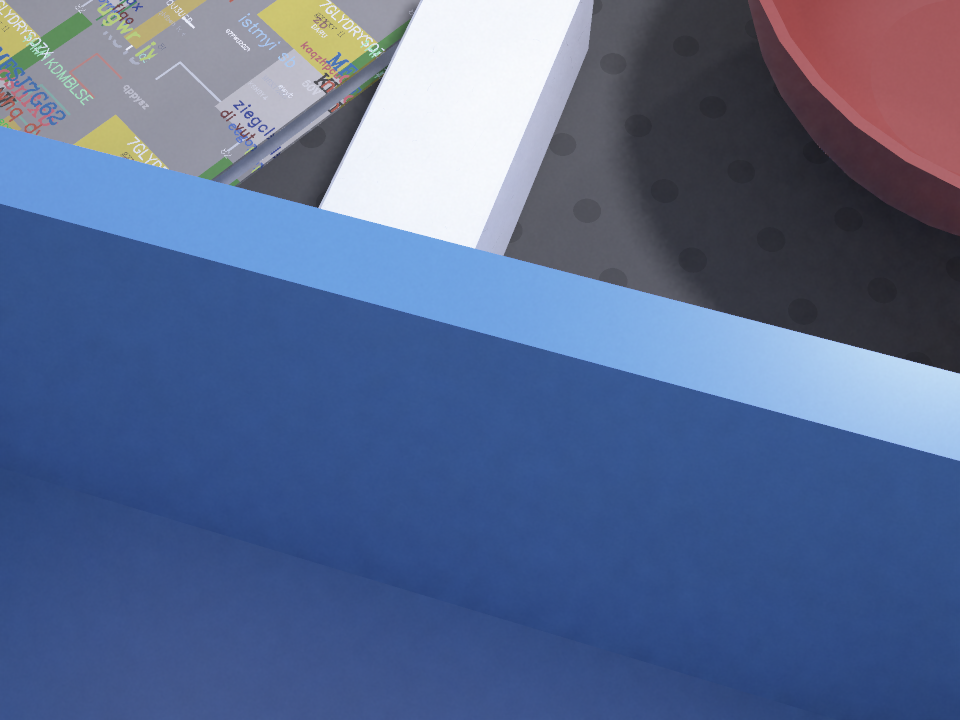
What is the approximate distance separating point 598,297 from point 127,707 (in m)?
0.196

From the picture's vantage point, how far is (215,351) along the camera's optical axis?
15.5cm

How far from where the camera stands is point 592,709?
267 millimetres

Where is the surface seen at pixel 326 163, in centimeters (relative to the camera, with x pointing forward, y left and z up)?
(33.2, 4.5, 5.8)

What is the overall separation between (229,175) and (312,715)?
0.502 ft

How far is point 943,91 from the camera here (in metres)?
0.333

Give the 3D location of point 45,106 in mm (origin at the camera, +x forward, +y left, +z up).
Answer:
(328, 127, 74)

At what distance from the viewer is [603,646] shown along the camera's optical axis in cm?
26.9

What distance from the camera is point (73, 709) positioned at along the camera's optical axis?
0.881 feet

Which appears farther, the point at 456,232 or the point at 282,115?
the point at 282,115

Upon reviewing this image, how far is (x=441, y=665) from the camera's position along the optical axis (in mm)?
271

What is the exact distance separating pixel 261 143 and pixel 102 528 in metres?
0.116

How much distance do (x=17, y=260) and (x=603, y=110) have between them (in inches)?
8.82

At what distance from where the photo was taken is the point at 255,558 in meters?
0.282

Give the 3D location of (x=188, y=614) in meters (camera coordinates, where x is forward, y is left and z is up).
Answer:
(0.277, 0.072, -0.063)

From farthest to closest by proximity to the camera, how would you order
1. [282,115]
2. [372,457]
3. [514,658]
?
[282,115]
[514,658]
[372,457]

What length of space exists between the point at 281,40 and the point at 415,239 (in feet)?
0.757

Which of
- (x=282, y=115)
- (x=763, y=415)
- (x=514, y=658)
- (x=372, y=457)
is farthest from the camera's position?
(x=282, y=115)

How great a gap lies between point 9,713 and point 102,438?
89 mm

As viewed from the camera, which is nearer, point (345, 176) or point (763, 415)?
point (763, 415)

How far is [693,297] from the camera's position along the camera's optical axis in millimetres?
313

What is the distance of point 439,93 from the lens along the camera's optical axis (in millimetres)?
290

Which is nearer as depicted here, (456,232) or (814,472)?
(814,472)
